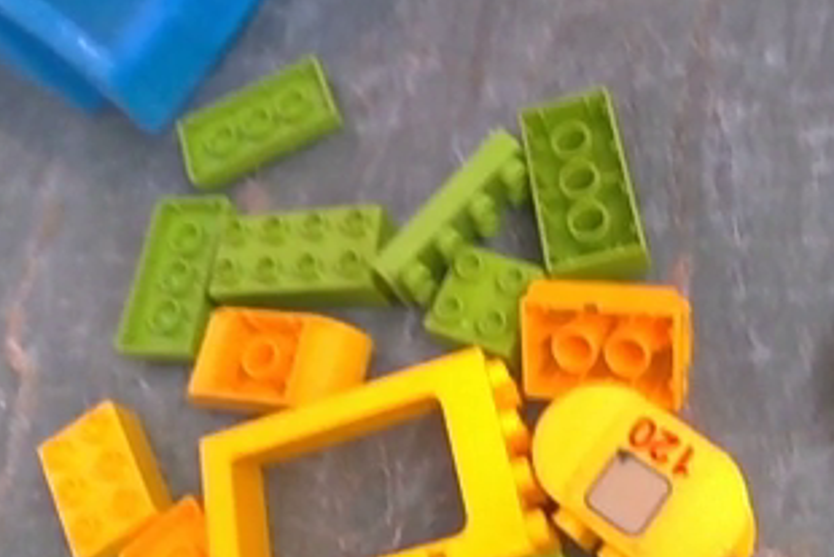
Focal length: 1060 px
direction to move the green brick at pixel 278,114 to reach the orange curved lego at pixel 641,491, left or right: right
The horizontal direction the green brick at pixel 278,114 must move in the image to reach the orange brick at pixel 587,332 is right.
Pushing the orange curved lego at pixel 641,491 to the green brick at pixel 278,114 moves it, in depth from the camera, farther
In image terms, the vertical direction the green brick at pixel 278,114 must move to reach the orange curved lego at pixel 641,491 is down.
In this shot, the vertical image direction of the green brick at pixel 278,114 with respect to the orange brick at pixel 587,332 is up.
